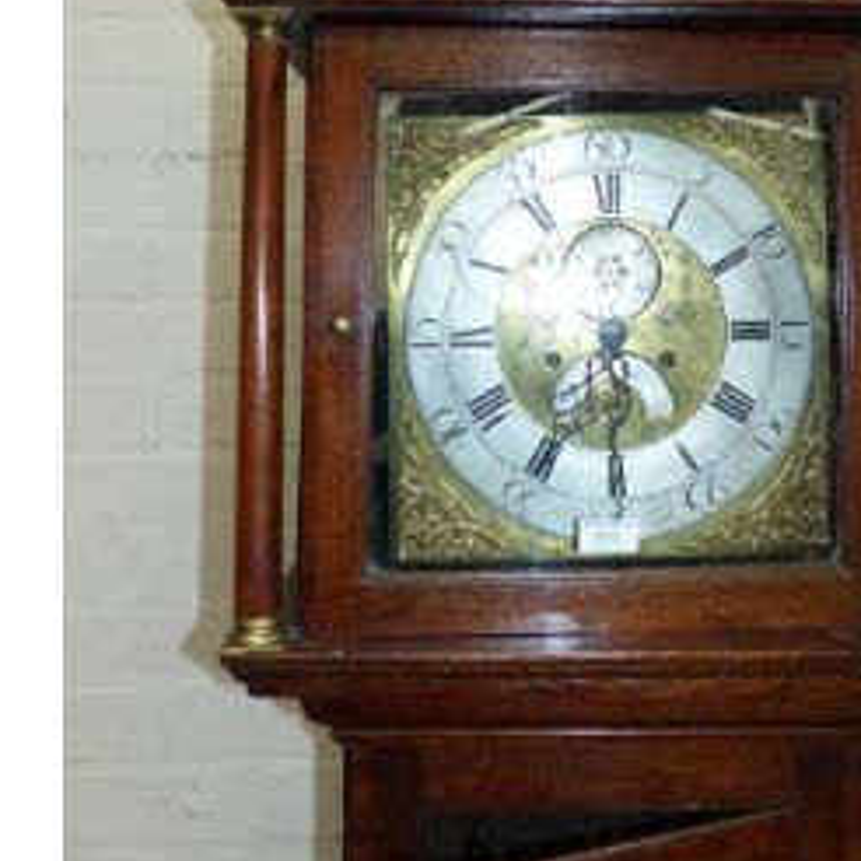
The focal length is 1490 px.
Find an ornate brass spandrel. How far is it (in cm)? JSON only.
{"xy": [775, 505], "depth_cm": 104.1}
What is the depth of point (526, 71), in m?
1.04
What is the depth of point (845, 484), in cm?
103.7
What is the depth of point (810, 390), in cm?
104.7
